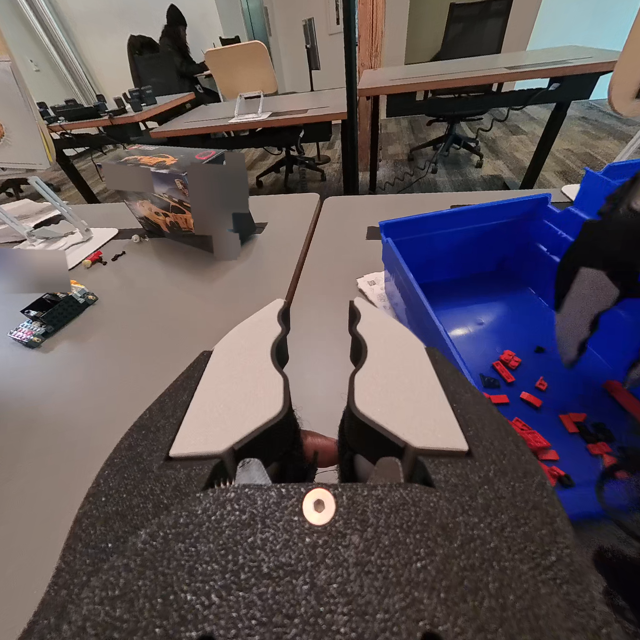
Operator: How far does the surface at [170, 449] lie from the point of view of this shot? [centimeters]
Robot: 6.4 cm.
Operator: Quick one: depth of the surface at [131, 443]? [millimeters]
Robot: 65 mm.
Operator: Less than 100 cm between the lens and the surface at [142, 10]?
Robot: No.
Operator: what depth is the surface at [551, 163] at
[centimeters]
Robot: 226.6 cm.
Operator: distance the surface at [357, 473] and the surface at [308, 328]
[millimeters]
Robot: 186 mm.
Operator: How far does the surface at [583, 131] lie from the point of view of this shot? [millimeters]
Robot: 2705 mm.
